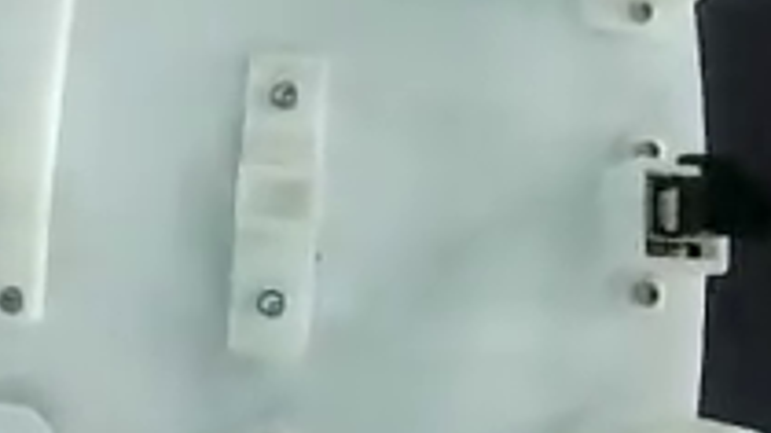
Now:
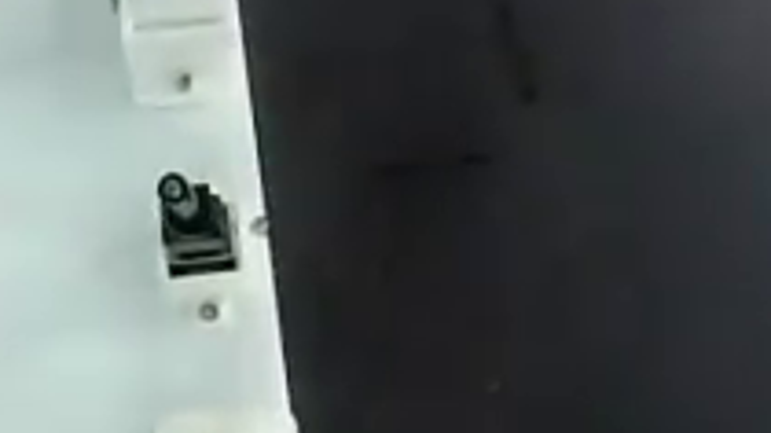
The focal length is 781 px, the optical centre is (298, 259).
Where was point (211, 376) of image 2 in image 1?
[636, 372]
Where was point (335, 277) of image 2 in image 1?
[747, 270]
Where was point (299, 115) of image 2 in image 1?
[728, 78]
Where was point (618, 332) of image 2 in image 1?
out of view
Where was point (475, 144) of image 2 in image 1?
out of view
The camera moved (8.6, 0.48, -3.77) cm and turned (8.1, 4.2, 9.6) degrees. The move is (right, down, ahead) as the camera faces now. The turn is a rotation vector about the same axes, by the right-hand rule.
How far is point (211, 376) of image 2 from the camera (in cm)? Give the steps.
In image 1: (636, 372)
Lens distortion: too large to triangulate
Depth: about 19.2 cm
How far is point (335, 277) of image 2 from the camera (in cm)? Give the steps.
In image 1: (747, 270)
Lens distortion: too large to triangulate
Depth: about 20.9 cm
